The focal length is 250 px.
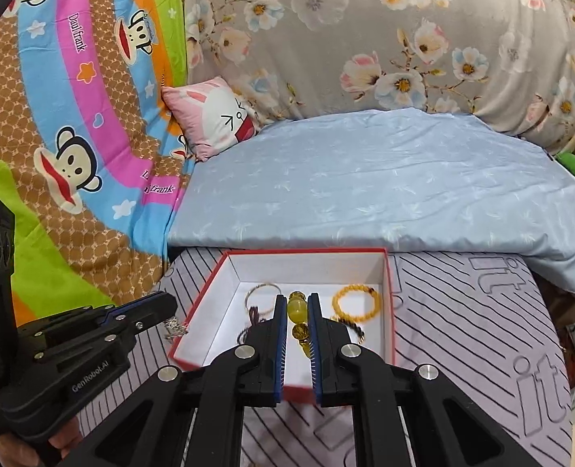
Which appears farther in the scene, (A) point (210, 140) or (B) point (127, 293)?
(A) point (210, 140)

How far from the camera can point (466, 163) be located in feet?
1.711

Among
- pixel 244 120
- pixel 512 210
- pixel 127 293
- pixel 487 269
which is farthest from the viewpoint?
pixel 244 120

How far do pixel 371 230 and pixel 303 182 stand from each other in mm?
232

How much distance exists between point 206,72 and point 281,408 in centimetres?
121.7

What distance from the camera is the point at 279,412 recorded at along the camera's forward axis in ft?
0.713

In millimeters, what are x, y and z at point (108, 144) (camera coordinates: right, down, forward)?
(-481, -241, 517)

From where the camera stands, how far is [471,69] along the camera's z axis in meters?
0.639

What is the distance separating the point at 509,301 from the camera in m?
0.237

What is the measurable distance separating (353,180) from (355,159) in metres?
0.133

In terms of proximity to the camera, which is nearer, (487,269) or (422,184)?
(487,269)

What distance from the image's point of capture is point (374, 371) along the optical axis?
0.063 meters

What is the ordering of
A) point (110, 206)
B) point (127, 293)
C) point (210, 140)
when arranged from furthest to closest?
point (210, 140) → point (110, 206) → point (127, 293)

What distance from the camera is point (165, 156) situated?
72.9cm

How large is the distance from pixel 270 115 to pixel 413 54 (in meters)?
0.699

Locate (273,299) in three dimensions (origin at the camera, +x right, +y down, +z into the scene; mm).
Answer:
(-20, 94, 353)

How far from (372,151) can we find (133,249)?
2.190 feet

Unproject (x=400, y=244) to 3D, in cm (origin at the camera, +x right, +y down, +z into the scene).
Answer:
(17.3, 1.5, 35.8)

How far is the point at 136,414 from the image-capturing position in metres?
0.044

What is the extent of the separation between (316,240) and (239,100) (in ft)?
2.952

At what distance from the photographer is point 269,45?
2.711ft

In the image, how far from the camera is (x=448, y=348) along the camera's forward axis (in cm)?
22.4

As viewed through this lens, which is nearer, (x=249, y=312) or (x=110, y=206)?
(x=249, y=312)
